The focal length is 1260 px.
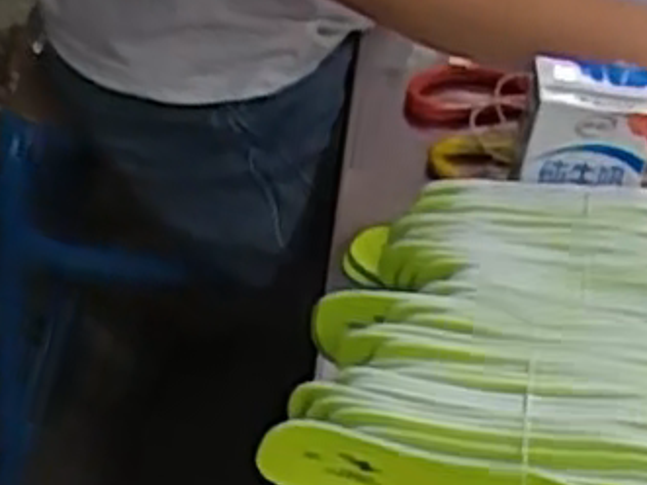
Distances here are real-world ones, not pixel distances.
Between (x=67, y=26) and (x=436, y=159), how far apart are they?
263 millimetres

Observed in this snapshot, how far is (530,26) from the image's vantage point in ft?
2.385

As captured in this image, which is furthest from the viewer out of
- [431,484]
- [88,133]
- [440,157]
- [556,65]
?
[88,133]

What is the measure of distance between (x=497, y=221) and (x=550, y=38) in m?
0.153

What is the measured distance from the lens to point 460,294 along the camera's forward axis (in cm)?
58.8

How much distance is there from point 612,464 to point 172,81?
1.368 feet

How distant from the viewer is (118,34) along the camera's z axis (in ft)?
2.685

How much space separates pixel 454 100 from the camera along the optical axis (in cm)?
81.7

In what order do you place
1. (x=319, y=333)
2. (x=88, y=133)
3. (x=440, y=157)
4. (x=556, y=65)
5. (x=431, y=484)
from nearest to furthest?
(x=431, y=484) → (x=319, y=333) → (x=556, y=65) → (x=440, y=157) → (x=88, y=133)

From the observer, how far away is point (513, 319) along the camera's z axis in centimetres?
57.3

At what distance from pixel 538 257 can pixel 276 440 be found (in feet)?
0.586

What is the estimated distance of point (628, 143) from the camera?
26.36 inches

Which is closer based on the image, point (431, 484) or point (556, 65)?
point (431, 484)

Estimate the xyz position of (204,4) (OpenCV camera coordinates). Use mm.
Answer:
(-75, -150, 802)

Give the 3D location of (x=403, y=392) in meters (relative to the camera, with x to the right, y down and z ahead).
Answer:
(0.034, 0.064, 0.536)

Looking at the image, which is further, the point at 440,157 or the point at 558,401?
the point at 440,157

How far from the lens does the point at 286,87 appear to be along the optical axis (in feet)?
2.744

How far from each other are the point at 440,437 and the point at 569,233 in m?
0.153

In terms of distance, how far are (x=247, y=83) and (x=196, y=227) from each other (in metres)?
0.113

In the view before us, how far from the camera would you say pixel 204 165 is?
84.2 cm

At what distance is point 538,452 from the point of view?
0.524m

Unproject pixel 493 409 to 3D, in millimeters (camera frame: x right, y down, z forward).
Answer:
(73, 71, 537)

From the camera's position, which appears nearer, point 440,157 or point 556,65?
point 556,65
